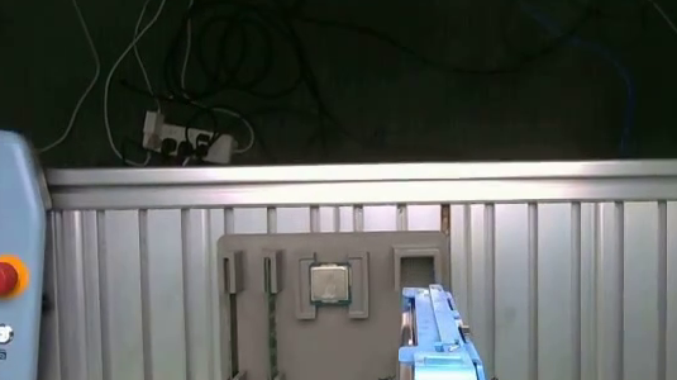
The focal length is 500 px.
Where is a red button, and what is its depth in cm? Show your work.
Pixel: (6, 278)
Opposite edges: (6, 262), (6, 295)
Size in the image = 295 − 262 = 33 px
Real size ≈ 2.7 cm
Depth = focal length × real size / size in the image = 500 × 2.7 / 33 = 40.9 cm
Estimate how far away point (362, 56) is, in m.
1.260
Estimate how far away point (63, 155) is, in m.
1.293
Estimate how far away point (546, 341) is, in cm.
45.9
